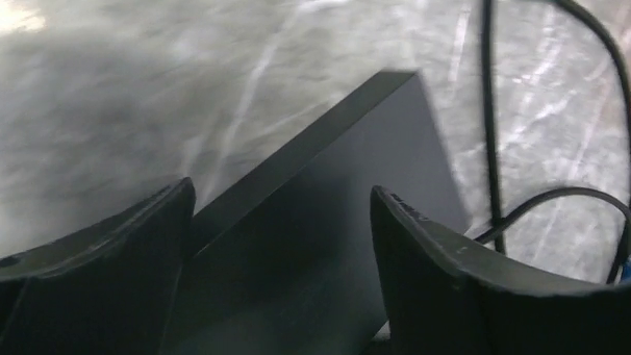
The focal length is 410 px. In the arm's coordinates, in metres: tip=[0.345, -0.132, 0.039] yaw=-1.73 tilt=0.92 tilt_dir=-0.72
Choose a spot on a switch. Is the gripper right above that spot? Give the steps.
Switch: at (319, 236)
Going straight down, the gripper lands at: (276, 191)
Error right in the image: about 0.021 m
Error up in the image: about -0.022 m
Image right, in the arm's axes = (cos(yaw), sin(yaw)) = (cos(-1.73), sin(-1.73)) = (-0.159, -0.987)
Image up, in the arm's axes = (-sin(yaw), cos(yaw)) = (0.987, -0.159)
Move = error right * image right + error up * image up = 0.021 * (-0.159, -0.987) + (-0.022) * (0.987, -0.159) = (-0.025, -0.017) m
Target = tip + move = (0.345, -0.132) + (-0.025, -0.017) = (0.320, -0.149) m
Length of the move = sqrt((-0.025)^2 + (-0.017)^2) = 0.030 m
Lined up (within 0.02 m)? 0.030 >= 0.02, so no
